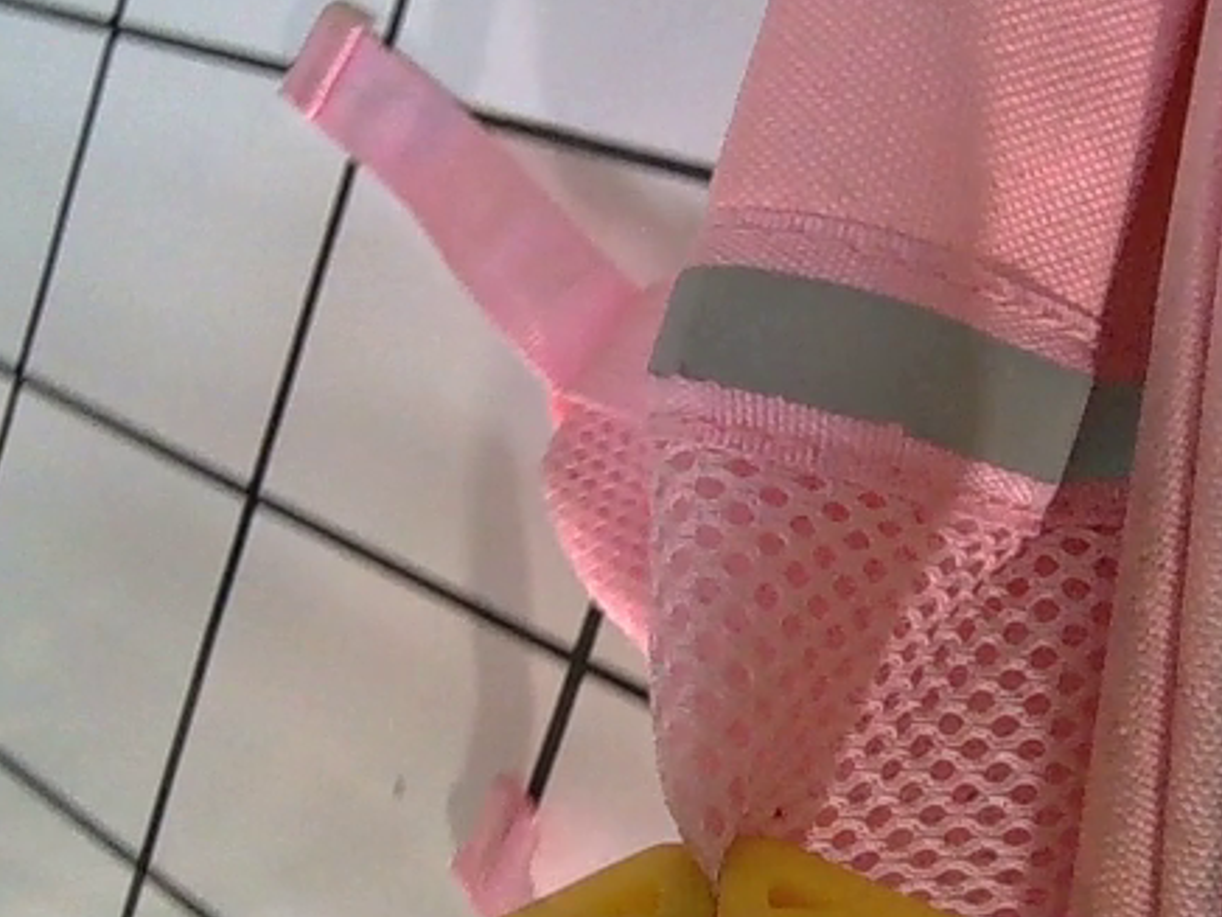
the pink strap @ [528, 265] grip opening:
1 in
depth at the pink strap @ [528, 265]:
9 in
